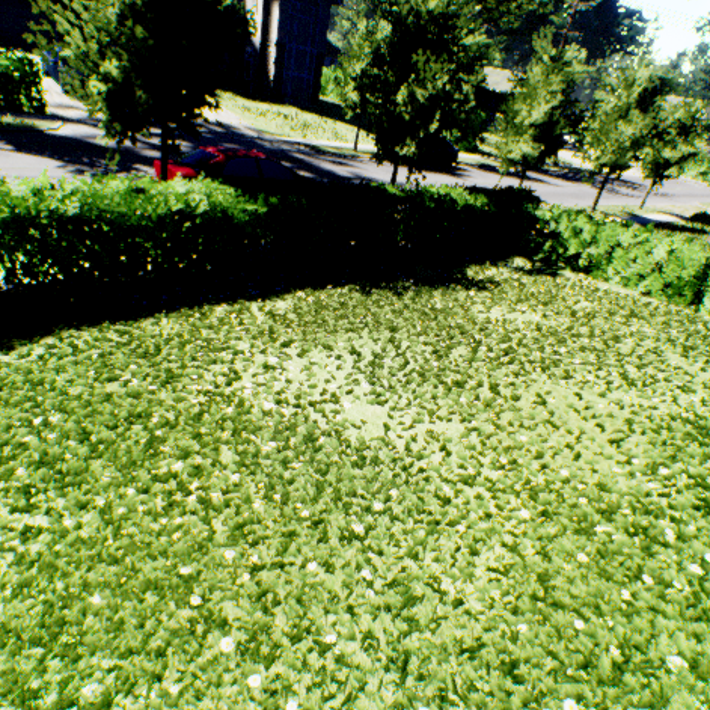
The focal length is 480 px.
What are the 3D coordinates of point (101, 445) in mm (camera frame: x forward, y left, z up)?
(4853, 2480, -892)

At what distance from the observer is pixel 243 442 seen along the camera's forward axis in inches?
197

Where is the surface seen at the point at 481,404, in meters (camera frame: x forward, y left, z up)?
(6.24, -1.66, -0.65)

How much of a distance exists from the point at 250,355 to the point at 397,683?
15.2ft

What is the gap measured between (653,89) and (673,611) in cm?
2643

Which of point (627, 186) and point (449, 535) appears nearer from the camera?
point (449, 535)

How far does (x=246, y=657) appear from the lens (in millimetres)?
3083

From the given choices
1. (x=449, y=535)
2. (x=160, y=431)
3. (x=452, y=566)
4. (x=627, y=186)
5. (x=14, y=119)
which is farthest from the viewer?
(x=627, y=186)

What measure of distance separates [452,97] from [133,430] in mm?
12410

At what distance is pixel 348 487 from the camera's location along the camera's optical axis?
461 centimetres

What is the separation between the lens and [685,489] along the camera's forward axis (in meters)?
4.51

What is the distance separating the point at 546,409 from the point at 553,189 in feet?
95.0

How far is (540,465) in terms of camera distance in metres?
4.97

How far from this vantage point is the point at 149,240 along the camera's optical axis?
8.18 m

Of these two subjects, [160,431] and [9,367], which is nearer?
[160,431]

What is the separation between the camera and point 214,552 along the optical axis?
3760 millimetres

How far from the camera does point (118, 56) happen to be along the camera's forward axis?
869 cm

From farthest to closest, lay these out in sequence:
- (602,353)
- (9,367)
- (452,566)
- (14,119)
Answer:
1. (14,119)
2. (602,353)
3. (9,367)
4. (452,566)

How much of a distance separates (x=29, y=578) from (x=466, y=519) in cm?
337

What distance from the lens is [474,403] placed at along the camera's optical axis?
6122 millimetres

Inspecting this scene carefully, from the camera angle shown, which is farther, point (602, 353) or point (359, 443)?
point (602, 353)

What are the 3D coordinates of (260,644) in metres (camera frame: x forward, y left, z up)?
(3.16, 0.61, -1.88)

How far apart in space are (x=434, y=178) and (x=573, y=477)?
23.0 meters
